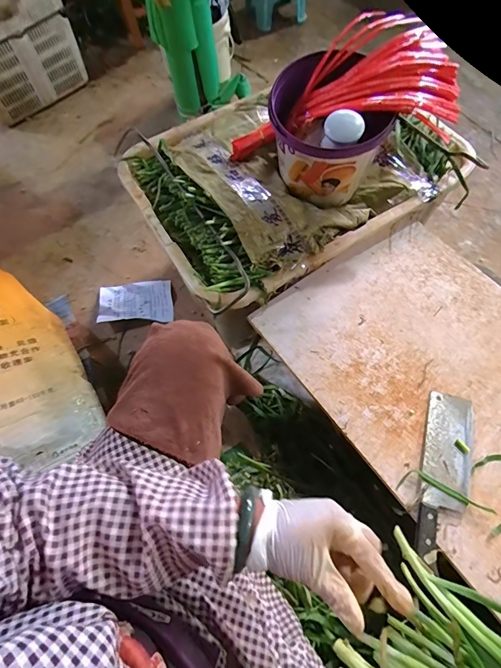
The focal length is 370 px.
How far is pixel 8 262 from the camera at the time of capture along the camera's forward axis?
1.191 meters

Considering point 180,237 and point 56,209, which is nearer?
point 180,237

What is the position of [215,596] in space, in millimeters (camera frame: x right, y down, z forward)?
(-39, 296, 417)

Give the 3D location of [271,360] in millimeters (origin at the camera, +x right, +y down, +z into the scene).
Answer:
(44, 57, 791)

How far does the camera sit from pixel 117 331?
1009 mm

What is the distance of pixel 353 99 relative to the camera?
0.607m

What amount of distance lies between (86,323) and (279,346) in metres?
0.626

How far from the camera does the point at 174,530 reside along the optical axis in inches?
11.39

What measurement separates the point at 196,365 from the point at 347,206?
0.472 m

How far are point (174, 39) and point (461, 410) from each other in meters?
1.123

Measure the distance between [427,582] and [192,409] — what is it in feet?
0.947

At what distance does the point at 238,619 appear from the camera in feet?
1.345

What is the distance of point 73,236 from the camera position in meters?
1.168

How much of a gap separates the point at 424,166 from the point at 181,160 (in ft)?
1.619

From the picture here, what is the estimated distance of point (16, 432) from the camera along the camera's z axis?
720 mm

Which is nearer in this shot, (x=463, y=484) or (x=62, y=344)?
(x=463, y=484)

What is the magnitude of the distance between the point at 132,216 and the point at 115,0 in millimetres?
972

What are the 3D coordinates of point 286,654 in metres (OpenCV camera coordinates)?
(0.043, 0.380, 0.437)

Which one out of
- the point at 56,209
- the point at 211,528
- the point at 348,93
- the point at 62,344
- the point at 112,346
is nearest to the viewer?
the point at 211,528

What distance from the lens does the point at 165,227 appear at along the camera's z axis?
0.757 meters

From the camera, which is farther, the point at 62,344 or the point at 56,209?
the point at 56,209

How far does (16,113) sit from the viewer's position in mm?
1352

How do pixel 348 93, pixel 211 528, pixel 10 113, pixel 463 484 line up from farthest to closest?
pixel 10 113 > pixel 348 93 > pixel 463 484 > pixel 211 528
